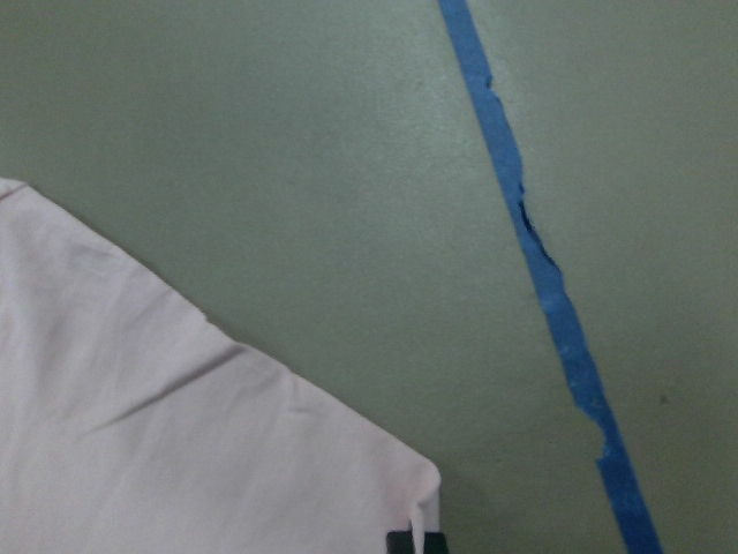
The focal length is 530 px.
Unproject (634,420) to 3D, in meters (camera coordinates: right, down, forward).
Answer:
(0.083, 0.046, 0.167)

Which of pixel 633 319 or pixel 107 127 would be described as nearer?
pixel 633 319

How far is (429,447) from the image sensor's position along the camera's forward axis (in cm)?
17.3

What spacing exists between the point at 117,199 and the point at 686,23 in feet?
0.718

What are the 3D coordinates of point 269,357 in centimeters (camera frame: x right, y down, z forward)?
(-3.5, 2.8, 18.4)

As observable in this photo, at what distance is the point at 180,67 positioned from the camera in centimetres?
21.0

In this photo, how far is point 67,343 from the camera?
19.1 centimetres

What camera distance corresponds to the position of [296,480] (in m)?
0.175

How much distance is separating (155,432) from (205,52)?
0.475ft

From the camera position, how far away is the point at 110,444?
0.600 feet

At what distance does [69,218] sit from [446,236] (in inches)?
5.51

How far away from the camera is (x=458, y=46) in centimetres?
19.9

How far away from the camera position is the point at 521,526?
165mm

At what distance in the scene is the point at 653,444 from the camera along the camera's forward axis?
0.165 meters

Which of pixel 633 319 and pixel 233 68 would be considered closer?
pixel 633 319

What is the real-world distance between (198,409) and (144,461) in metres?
0.025

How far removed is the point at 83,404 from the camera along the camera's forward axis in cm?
18.6

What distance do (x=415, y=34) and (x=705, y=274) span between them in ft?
0.434

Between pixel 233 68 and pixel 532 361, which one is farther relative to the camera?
pixel 233 68

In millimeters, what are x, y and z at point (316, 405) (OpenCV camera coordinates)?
(-18, 44, 179)

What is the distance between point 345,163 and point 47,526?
161mm
